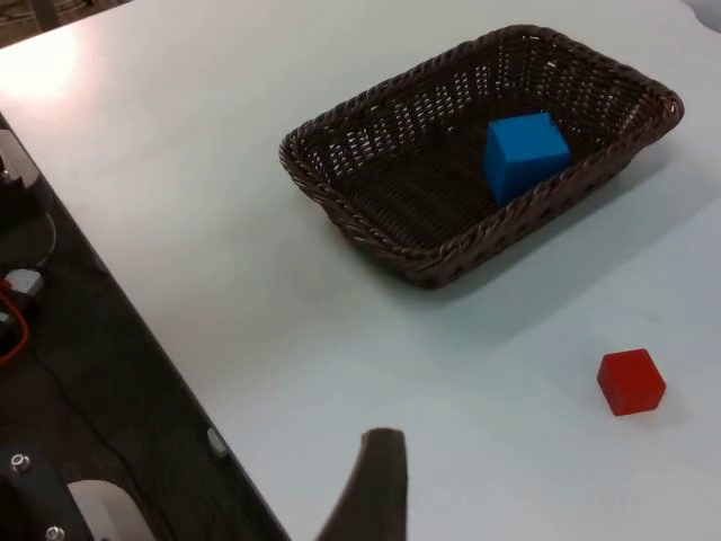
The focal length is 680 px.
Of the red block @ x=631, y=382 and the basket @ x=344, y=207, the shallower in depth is the red block.
